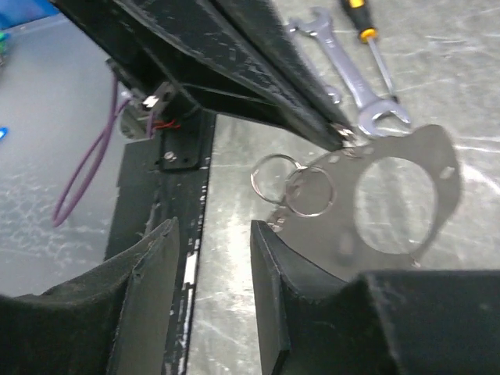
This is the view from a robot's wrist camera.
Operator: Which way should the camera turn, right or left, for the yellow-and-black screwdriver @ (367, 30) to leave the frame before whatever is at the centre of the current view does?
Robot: left
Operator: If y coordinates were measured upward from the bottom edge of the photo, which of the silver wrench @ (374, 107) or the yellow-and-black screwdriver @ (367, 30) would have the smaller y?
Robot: the silver wrench
